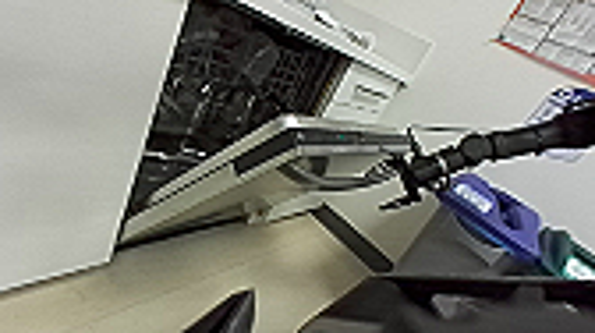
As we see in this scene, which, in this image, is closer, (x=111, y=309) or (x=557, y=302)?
(x=557, y=302)

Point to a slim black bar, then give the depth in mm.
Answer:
[355, 239], 1718 mm

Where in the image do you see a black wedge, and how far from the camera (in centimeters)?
(231, 313), 11.1 centimeters

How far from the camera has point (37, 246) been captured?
29.63 inches

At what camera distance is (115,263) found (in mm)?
1044

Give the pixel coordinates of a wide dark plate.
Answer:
[462,306]

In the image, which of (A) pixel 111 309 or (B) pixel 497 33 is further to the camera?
(B) pixel 497 33

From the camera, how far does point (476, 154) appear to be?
0.739 meters

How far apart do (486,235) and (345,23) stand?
1177 mm

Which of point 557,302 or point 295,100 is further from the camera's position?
point 295,100

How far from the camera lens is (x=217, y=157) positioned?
696 mm

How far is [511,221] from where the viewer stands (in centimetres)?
101.4

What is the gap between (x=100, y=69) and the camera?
24.16 inches

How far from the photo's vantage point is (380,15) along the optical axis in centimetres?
150.7

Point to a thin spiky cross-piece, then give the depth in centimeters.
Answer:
(409, 171), 77.8 centimeters

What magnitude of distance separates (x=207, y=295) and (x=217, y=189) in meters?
0.564

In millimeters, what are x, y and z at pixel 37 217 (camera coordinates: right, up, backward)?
(-582, -115, -720)

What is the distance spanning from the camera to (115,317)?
90.5 cm

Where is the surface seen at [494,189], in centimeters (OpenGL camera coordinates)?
(67.1, -7.9, -109.9)

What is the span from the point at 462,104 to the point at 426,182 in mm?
765

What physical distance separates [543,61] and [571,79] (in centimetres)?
11.7
